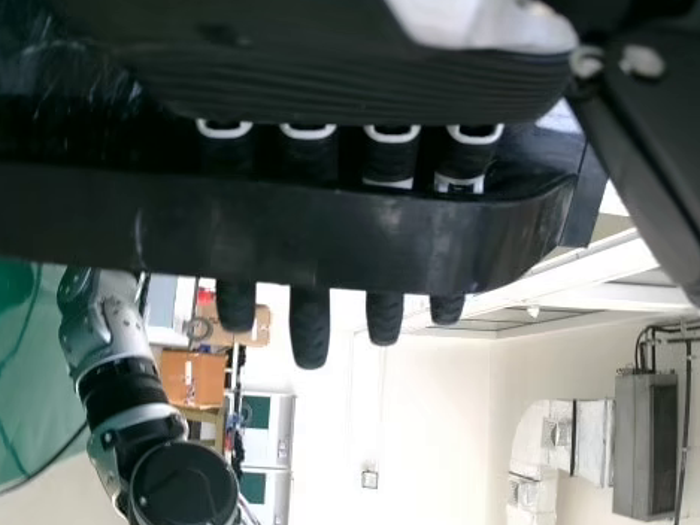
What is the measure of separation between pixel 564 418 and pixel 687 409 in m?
1.080

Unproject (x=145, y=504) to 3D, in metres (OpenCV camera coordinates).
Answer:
(-0.121, 0.144, 0.313)

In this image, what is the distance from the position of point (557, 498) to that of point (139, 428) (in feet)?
15.598

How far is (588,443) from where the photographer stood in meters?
3.873

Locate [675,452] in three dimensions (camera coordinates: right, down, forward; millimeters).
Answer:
(2096, 1255, 3261)

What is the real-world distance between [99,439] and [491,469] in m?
5.038

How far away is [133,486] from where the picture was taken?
1.039 feet

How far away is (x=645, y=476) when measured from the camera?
3.255 meters

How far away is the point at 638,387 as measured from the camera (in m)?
3.460

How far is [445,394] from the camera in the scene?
5.020m

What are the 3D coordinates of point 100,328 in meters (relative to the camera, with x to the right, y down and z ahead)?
(-0.177, 0.048, 0.388)

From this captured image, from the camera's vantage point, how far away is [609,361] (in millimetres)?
3878

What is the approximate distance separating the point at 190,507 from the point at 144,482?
0.103 feet

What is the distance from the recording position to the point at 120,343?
388 mm

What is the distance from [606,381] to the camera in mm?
3868

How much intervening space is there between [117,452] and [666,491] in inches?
151.34

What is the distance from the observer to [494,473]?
485.0 centimetres

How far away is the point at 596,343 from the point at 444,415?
60.77 inches
